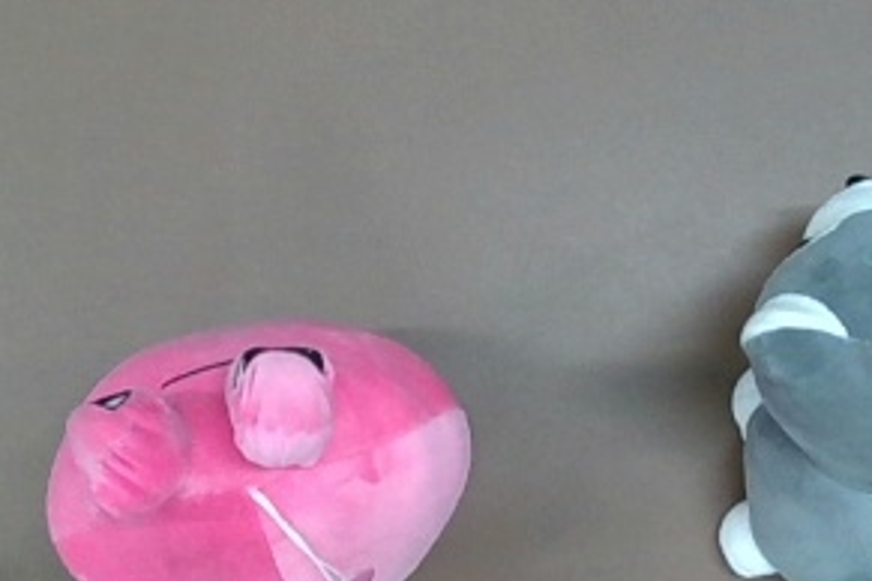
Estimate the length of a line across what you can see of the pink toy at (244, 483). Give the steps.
True span: about 17.9 cm
Edge pixels: (49, 483), (465, 483)
Apparent span = 465 - 49 = 416 px
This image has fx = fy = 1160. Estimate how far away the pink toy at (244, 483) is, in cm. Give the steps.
Distance = focal length * true span / apparent span = 1160 * 17.9 / 416 = 49.9 cm
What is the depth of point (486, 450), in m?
0.608
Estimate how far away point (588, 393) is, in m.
0.606
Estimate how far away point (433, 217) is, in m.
0.601
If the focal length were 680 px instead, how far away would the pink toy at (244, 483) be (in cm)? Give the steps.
Distance = focal length * true span / apparent span = 680 * 17.9 / 416 = 29.3 cm
